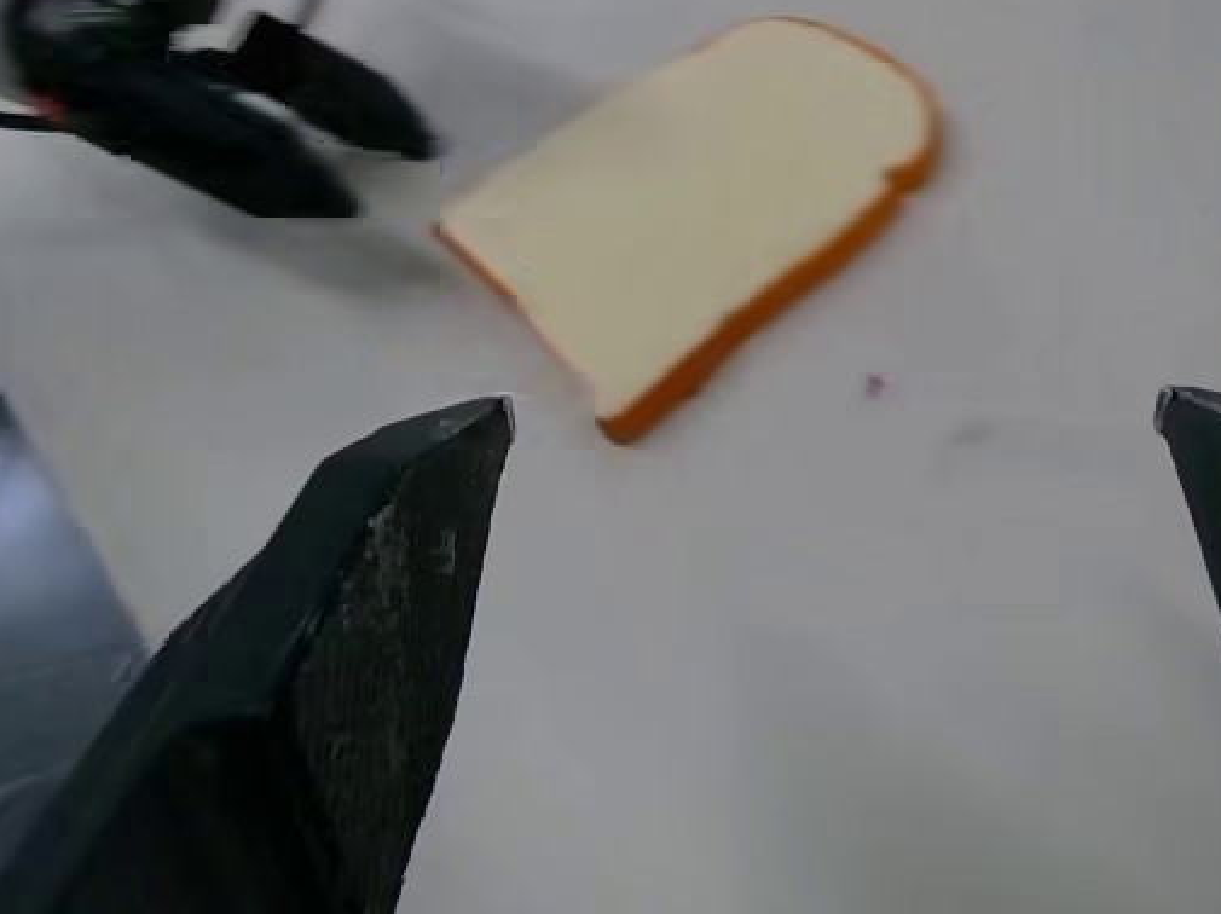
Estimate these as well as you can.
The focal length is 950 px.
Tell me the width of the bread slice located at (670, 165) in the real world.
0.132 m.
